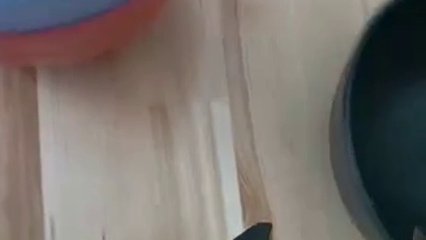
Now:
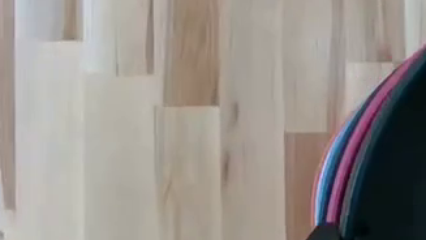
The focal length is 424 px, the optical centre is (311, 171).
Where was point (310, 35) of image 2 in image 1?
out of view
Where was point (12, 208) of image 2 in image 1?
out of view
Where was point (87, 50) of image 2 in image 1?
out of view
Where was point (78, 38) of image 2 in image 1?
out of view
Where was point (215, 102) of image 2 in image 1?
out of view
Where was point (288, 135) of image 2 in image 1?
out of view
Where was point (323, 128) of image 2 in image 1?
out of view
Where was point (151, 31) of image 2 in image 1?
out of view
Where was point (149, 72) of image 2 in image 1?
out of view
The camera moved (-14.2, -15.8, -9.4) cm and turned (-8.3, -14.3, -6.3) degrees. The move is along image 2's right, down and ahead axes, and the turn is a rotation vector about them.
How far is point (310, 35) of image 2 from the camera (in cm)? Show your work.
Same point in image 1: out of view, so can't triangulate
Depth by eye ≈ 30.0 cm
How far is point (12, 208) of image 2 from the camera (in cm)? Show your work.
Same point in image 1: out of view, so can't triangulate
Depth by eye ≈ 27.9 cm
